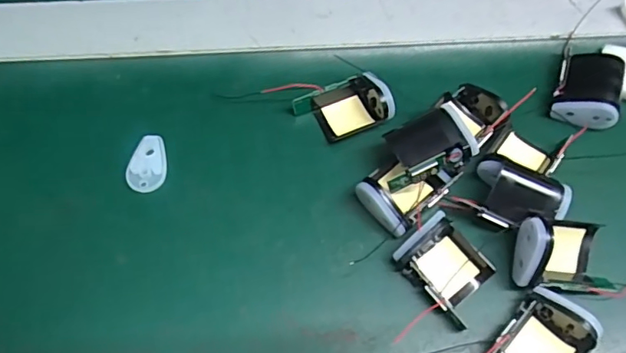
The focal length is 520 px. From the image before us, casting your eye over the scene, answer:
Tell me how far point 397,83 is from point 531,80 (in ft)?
0.274

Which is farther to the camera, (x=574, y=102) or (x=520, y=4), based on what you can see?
(x=520, y=4)

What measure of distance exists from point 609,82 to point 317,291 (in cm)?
21.5

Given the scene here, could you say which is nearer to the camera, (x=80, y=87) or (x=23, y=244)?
(x=23, y=244)

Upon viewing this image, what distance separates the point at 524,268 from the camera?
0.864ft

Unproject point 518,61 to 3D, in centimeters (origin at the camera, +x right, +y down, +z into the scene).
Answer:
(13.3, -7.5, 33.5)

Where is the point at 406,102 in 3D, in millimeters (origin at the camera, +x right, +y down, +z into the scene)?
(58, -45, 318)

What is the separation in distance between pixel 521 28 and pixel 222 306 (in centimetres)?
26.3

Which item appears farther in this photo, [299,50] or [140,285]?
[299,50]

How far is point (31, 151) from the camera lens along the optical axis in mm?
309

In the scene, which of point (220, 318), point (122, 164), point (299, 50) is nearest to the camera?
point (220, 318)

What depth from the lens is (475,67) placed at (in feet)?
1.085

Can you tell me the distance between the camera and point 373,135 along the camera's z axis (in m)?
0.312

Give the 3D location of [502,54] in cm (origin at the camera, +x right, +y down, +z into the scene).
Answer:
(12.4, -7.9, 33.7)

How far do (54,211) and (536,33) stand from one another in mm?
321

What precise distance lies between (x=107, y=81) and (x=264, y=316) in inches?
7.10

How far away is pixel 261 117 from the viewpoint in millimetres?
318

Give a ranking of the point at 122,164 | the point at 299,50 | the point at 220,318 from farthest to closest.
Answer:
the point at 299,50, the point at 122,164, the point at 220,318

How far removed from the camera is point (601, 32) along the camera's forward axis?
0.343m

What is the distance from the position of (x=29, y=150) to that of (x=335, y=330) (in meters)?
0.209

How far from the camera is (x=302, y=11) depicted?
0.352 m

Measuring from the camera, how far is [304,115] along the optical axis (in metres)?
0.319

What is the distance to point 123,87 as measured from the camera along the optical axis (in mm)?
327
